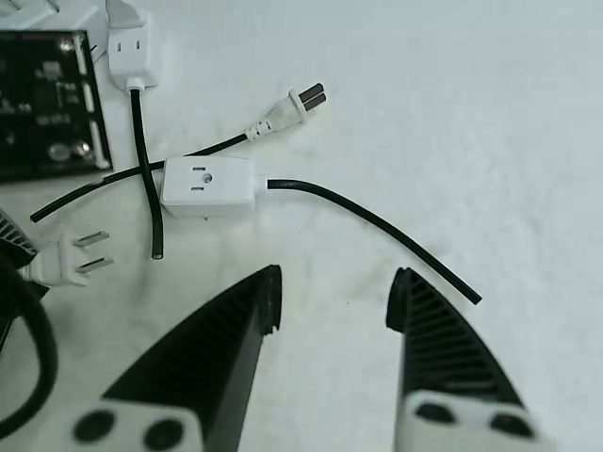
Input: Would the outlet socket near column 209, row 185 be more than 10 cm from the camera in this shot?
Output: yes
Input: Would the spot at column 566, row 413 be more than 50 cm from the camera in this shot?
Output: no
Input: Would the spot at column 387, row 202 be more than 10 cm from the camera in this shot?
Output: yes
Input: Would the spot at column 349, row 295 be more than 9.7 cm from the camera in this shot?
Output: yes
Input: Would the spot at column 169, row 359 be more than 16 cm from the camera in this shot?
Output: no
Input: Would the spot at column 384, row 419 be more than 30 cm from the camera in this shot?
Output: no
